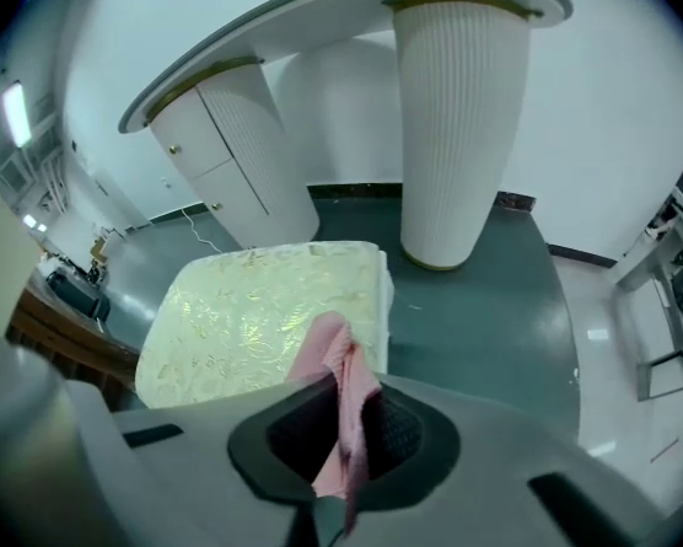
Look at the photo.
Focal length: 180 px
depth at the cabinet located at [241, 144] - 43 cm
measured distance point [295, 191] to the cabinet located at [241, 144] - 27 cm
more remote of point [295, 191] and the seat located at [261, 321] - Point [295, 191]
